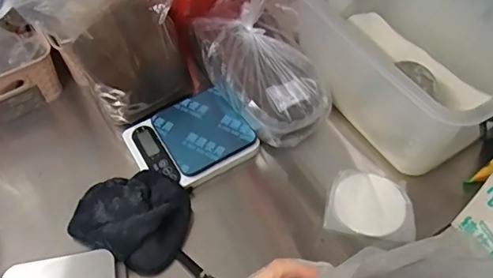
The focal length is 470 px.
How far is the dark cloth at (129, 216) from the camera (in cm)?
64.5
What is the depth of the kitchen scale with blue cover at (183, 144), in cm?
71.3
